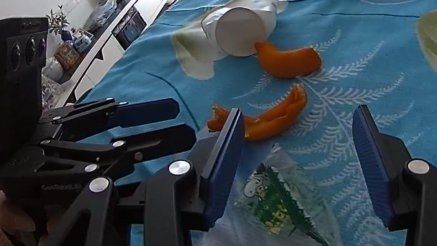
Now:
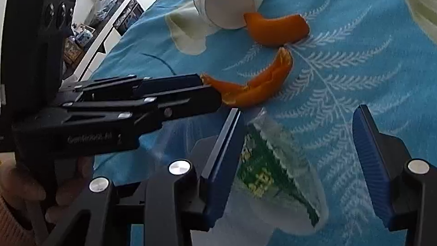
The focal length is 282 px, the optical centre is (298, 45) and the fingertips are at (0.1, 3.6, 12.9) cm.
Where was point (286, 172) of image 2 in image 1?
[302, 211]
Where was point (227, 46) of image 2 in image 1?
[236, 74]
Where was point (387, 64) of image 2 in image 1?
[400, 103]
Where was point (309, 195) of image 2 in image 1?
[325, 232]
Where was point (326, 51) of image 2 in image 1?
[338, 86]
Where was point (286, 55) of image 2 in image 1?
[301, 91]
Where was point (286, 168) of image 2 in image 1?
[303, 209]
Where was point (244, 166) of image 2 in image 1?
[261, 204]
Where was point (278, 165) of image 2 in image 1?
[294, 204]
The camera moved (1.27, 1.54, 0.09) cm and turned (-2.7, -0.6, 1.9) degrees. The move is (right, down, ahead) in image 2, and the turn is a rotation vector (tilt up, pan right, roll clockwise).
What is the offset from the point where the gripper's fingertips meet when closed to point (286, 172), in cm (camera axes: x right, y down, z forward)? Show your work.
Match in image 1: (302, 211)
Lens distortion: too large to triangulate
Depth ≈ 12.7 cm
Right of the camera ≈ -0.6 cm
Down from the camera ≈ 6.1 cm
From the fingertips = (right, down, depth) - fingertips = (-0.6, 6.1, 12.7) - (0.1, 3.6, 12.9) = (-0.7, 2.5, -0.2) cm
Would closing now pinch that exact spot? no
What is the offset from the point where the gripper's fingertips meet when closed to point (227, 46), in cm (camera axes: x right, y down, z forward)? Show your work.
Match in image 1: (236, 74)
Lens distortion: small
Corrected for the turn = (236, 74) rotated by (2.7, 0.6, -1.9) degrees = (240, 63)
Disparity in y = 63 - 46 = 17 px
Pixels from centre = 63 - 45 = 18 px
Depth = (focal length * move down - pixels from centre * move ahead) / disparity = (282 * 1.54 - 18 * 0.09) / 17 = (434.28 - 1.62) / 17 = 432.66 / 17 = 25.5 cm
Right of the camera = (x - centre x) * depth / focal length = (227 - 298) * 25.5 / 282 = -6.4 cm
Down from the camera = (y - centre y) * depth / focal length = (46 - 45) * 25.5 / 282 = 0.1 cm
From the fingertips = (right, down, depth) - fingertips = (-6.4, 0.1, 25.5) - (0.1, 3.6, 12.9) = (-6.5, -3.5, 12.6) cm
Would closing now pinch that exact spot? no
